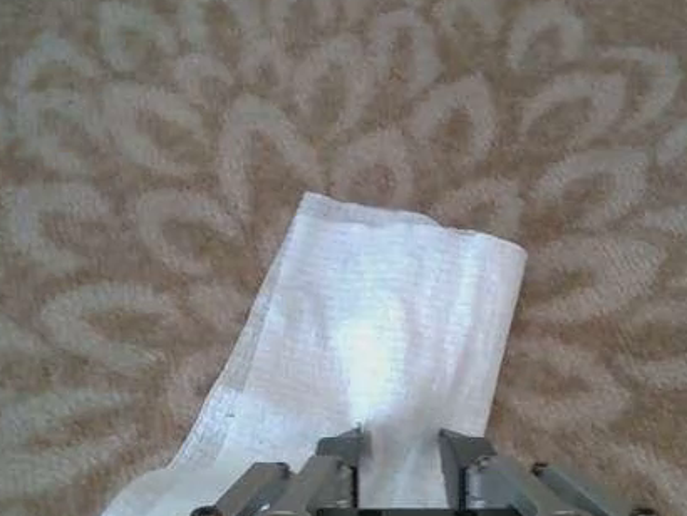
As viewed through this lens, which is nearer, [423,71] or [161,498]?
[161,498]

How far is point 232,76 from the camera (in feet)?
1.043

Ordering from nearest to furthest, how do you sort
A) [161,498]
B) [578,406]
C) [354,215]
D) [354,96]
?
[161,498] → [578,406] → [354,215] → [354,96]

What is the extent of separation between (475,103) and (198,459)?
0.201 meters

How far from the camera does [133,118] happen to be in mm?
305

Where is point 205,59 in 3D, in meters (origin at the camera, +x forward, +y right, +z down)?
(0.324, -0.066, -0.095)

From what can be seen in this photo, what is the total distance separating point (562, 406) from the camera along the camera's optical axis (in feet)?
0.785

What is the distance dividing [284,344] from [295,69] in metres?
0.143

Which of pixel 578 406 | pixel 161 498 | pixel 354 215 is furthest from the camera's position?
pixel 354 215

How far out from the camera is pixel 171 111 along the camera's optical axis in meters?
0.307

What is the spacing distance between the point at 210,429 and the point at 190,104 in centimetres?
15.4

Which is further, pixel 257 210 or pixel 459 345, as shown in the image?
pixel 257 210

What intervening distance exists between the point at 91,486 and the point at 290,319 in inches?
3.58

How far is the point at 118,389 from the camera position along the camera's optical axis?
242 mm

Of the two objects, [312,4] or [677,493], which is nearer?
[677,493]

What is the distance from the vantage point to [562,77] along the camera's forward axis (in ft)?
1.053

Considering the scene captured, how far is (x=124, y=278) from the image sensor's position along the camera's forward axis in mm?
265

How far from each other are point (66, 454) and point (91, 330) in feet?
0.155

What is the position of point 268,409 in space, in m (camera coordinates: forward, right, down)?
(0.230, -0.026, 0.053)

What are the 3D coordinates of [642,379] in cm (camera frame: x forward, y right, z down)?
(24.5, 11.5, 4.6)

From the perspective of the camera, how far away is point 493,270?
10.14 inches

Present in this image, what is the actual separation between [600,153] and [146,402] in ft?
0.728

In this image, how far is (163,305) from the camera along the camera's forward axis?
0.848 ft
